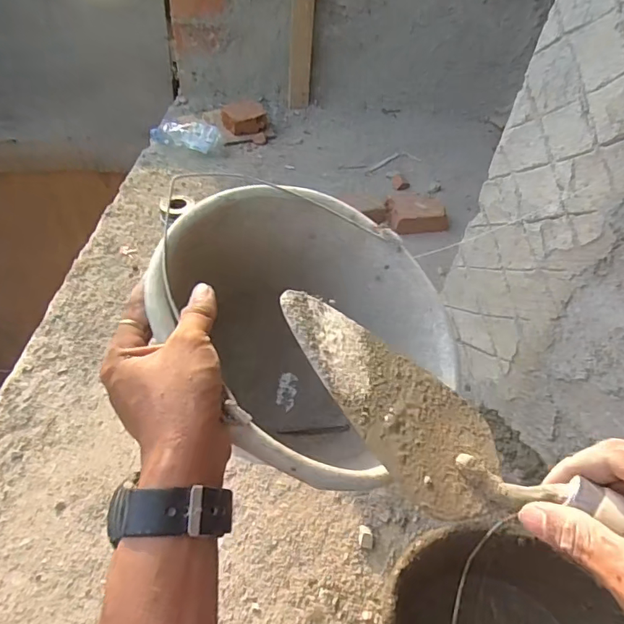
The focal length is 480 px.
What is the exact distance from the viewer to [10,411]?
758mm

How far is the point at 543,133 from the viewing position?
0.611m

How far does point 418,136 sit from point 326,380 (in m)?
1.431

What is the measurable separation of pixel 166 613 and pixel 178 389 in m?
0.109

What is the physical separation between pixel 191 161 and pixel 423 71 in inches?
34.76

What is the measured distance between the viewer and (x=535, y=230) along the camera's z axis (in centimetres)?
65.0

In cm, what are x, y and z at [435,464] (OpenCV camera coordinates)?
(7.0, 8.6, 27.0)

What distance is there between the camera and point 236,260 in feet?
1.561

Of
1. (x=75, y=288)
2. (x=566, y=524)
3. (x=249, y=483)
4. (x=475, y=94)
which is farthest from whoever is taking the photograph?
(x=475, y=94)

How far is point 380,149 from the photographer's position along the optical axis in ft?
4.790

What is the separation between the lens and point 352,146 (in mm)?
1471

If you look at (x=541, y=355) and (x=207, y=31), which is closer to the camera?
(x=541, y=355)

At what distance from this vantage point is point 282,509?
67.8 centimetres

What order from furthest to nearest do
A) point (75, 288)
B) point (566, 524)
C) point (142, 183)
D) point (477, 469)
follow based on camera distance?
point (142, 183)
point (75, 288)
point (477, 469)
point (566, 524)

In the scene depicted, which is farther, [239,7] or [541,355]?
[239,7]

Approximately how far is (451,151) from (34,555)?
1425mm

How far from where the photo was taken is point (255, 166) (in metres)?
1.342

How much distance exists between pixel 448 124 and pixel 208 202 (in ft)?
4.967

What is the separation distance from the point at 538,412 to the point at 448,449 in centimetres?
54.0

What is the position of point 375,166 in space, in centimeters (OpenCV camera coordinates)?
(18.5, -42.4, 139.1)

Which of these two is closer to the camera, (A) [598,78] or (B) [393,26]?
(A) [598,78]

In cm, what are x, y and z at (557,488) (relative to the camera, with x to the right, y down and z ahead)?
(12.7, 9.1, 24.8)

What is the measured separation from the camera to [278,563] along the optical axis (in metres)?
0.627
